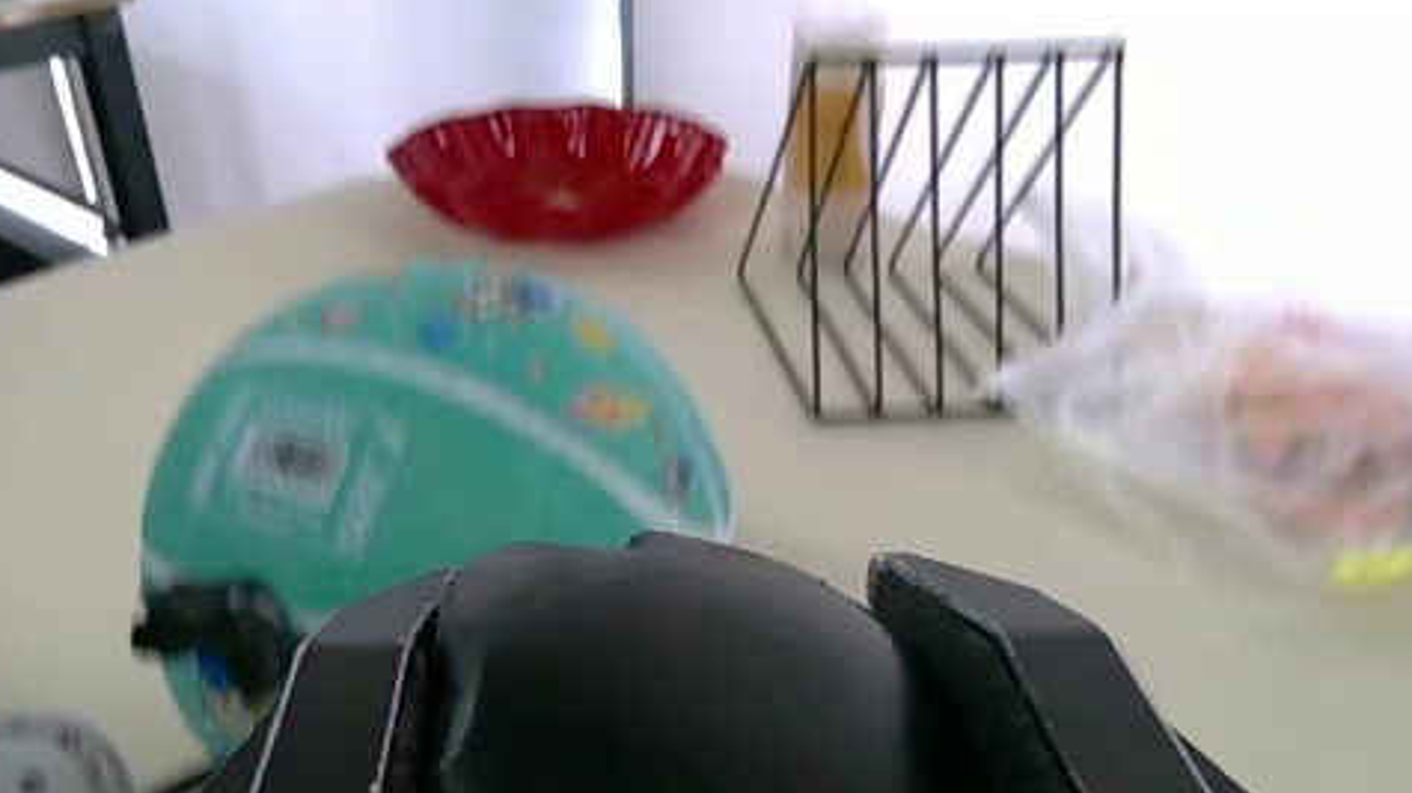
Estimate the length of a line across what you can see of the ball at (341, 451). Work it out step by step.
Real size: about 14.4 cm
Endpoints: (151, 494), (676, 377)
Size in pixels = sqrt((676 - 151)^2 + (494 - 377)^2) = 538 px
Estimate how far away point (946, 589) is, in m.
0.078
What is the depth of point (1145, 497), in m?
0.496
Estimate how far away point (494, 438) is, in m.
0.277
